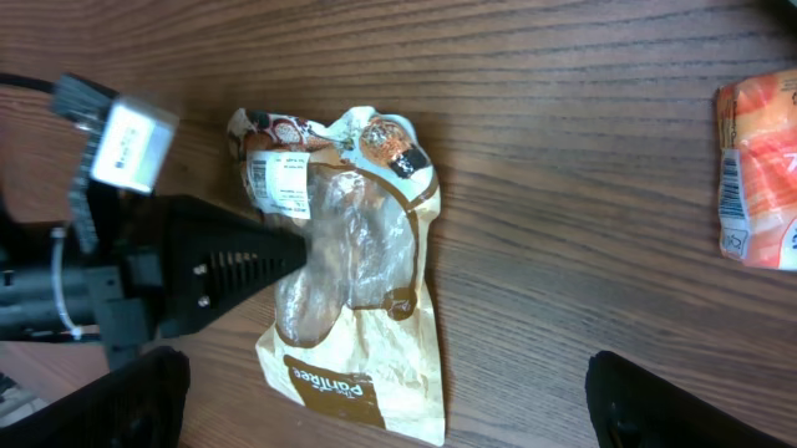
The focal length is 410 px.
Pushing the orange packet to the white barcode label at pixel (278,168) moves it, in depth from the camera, farther
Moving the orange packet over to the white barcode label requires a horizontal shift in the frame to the left.
